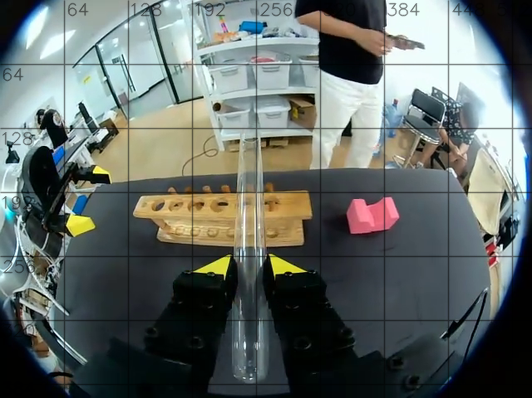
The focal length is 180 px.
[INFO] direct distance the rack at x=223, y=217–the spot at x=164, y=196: 100 mm
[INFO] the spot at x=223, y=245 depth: 256 mm
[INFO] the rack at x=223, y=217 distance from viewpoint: 193 mm
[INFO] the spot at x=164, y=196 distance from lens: 225 mm
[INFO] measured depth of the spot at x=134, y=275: 228 mm
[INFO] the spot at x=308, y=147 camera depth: 1562 mm
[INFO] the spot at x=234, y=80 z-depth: 1132 mm
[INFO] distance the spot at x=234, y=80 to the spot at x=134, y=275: 1349 mm
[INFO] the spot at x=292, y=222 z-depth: 217 mm
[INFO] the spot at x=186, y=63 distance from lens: 2372 mm
